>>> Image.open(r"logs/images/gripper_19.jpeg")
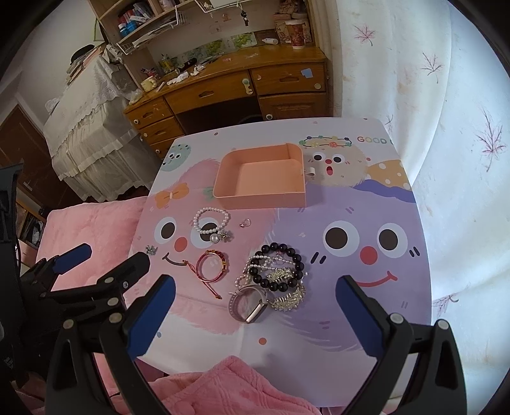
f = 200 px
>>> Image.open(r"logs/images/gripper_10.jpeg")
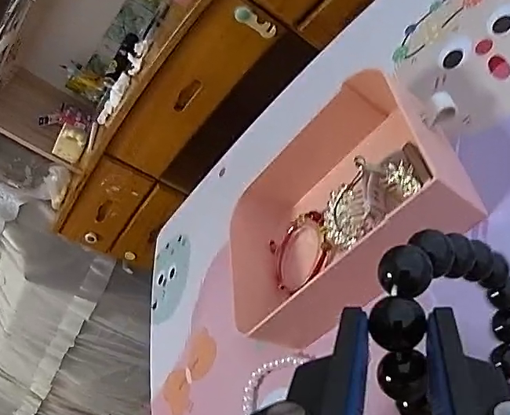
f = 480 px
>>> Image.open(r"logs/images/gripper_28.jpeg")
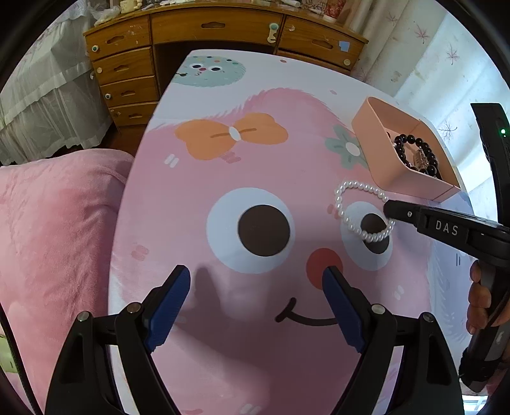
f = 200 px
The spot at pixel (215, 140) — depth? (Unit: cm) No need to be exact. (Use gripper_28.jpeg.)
17 cm.

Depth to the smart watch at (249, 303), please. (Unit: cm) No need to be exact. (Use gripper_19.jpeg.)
30 cm.

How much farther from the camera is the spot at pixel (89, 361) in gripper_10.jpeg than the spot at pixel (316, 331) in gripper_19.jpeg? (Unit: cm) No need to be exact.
132 cm.

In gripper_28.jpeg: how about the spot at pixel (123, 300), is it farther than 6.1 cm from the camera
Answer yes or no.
Yes.

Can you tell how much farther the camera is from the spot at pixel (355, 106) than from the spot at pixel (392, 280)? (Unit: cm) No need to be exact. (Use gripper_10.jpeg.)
21 cm.

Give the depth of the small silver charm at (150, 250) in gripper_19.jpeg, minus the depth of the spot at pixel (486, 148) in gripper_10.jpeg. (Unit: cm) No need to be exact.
15 cm.

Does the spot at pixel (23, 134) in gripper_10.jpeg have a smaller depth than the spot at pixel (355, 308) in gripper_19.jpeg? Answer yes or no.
No.

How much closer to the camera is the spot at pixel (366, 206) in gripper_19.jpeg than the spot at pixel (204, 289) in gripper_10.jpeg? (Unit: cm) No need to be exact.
16 cm.

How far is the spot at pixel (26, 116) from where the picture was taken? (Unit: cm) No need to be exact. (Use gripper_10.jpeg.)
139 cm.

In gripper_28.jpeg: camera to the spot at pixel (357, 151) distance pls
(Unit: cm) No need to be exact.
20 cm.

